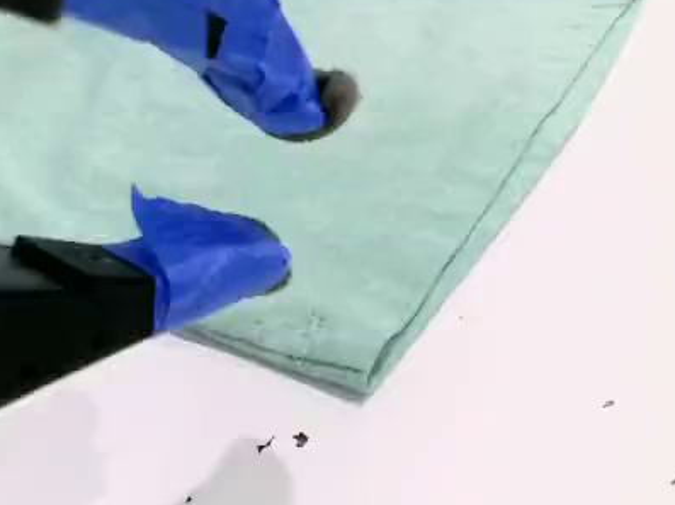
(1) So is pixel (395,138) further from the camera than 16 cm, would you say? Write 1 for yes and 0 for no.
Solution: 1
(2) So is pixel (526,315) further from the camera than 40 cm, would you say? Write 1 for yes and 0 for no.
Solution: 0
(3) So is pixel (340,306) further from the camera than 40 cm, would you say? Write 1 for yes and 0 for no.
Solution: 0
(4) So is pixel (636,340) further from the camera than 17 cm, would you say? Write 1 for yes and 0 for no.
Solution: 1
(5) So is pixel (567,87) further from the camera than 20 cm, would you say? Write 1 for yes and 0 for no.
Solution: 1
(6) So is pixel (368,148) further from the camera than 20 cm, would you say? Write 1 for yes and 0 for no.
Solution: 1
